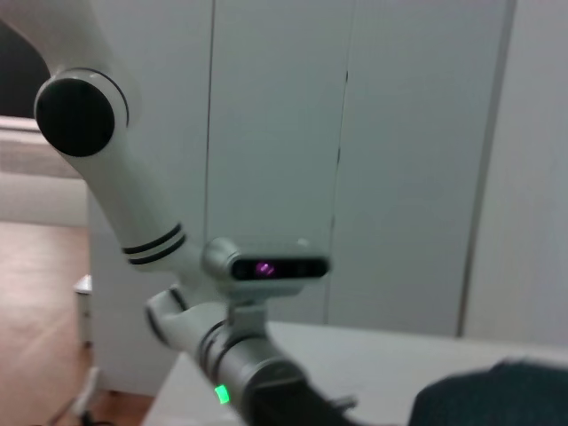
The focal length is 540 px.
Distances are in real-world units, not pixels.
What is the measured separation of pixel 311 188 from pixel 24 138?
4596 mm

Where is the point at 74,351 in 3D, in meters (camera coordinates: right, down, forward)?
(-0.783, 0.495, 1.967)

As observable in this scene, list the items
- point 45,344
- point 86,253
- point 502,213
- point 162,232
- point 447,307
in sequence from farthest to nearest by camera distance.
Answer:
point 86,253 → point 45,344 → point 447,307 → point 502,213 → point 162,232

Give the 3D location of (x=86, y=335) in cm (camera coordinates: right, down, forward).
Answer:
(-74.9, 44.3, 199.4)

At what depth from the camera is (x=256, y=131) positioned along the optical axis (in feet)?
4.563

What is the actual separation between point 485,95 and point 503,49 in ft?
0.350

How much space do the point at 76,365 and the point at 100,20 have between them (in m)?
1.163

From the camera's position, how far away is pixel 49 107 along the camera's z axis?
0.394 metres

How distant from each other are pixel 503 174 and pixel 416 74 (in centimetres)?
31.7

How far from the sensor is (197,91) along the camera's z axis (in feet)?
4.591

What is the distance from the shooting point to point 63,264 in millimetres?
2759

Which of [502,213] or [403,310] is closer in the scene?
[502,213]

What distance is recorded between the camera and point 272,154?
1.395 metres

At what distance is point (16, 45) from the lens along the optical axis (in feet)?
15.205

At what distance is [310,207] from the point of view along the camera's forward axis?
140.5 cm

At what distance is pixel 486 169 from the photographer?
1.294 metres

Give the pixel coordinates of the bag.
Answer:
[497,390]
